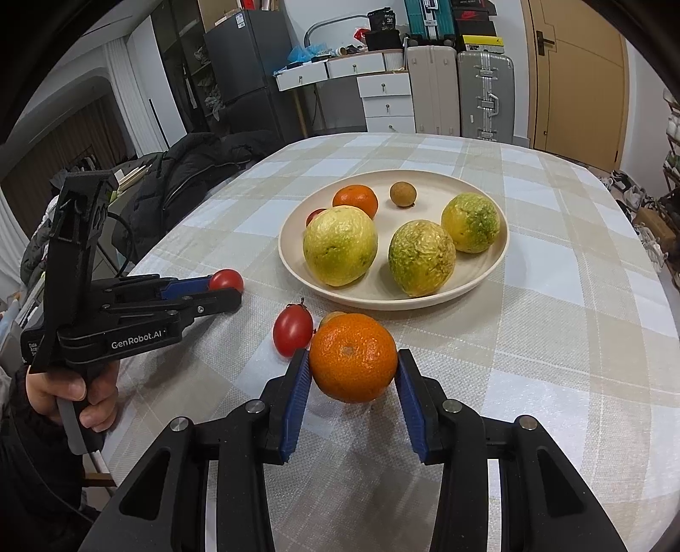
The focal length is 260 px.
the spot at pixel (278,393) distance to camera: 8.4 cm
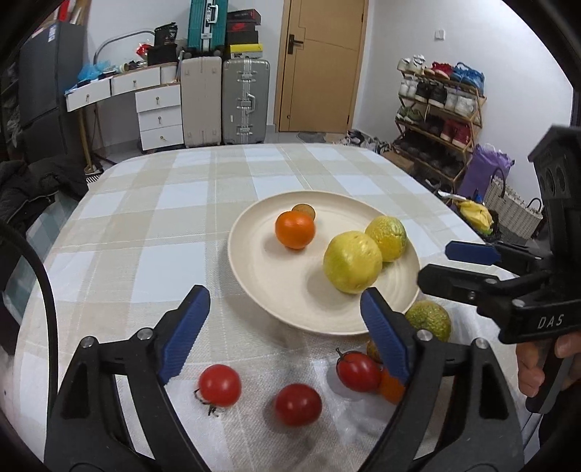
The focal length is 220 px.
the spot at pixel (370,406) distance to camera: 13.4 cm
